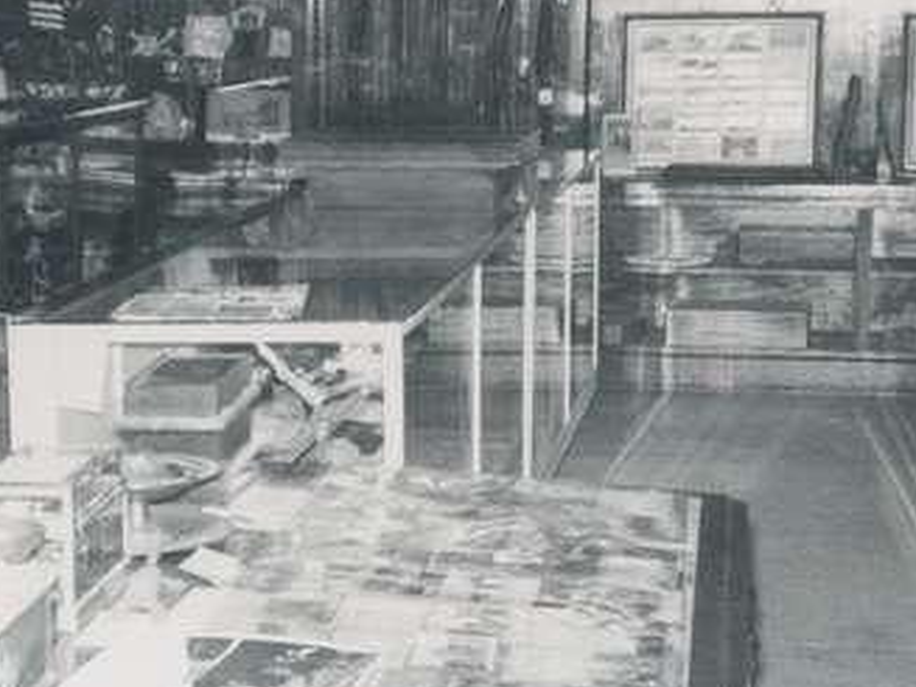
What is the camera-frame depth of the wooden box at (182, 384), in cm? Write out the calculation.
Edges: (125, 382), (252, 382)
True size across the view ≈ 22.1 cm
Size in pixels = 252 - 125 = 127 px
Focal length ≈ 2280 px
Depth = focal length * true size / size in pixels = 2280 * 22.1 / 127 = 396.8 cm
